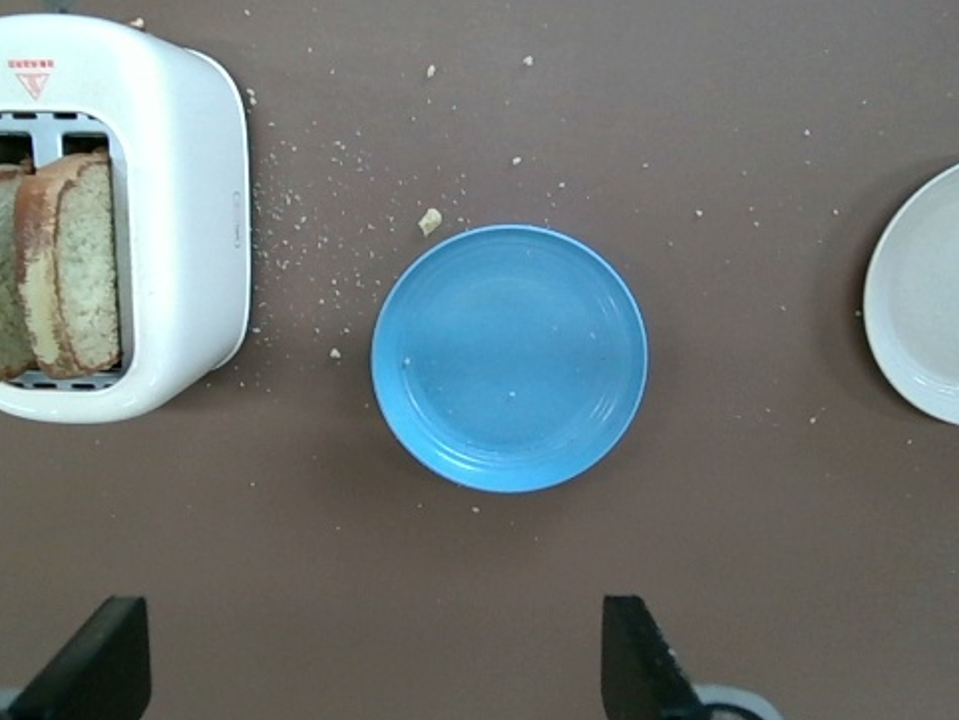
Determine the physical width of the blue plate at [510, 353]. -> 196 mm
What is the depth value of the blue plate at [510, 353]? -> 570 mm
